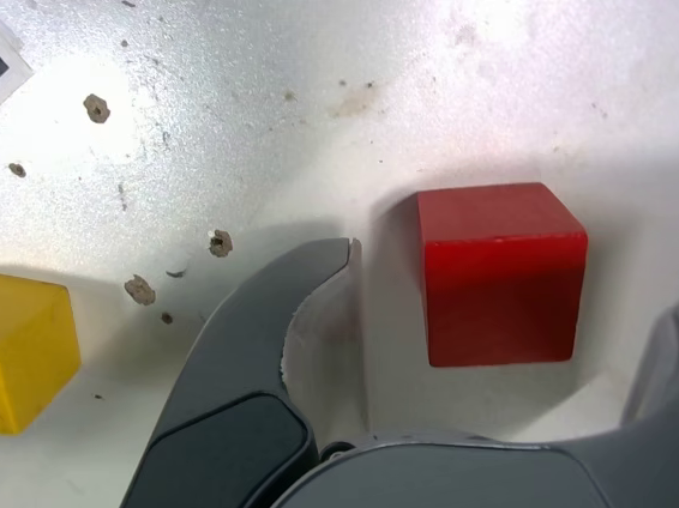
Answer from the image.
Suppose the camera were aimed squarely at the red cube at pixel column 504, row 246. Which way, left or right, should it pan to center the yellow cube at pixel column 26, row 346?
Answer: Left.
After rotating the frame by 180°, which direction from the red cube at pixel column 504, row 246, right or left, would you look to find the yellow cube at pixel column 26, row 346?
Answer: Right.
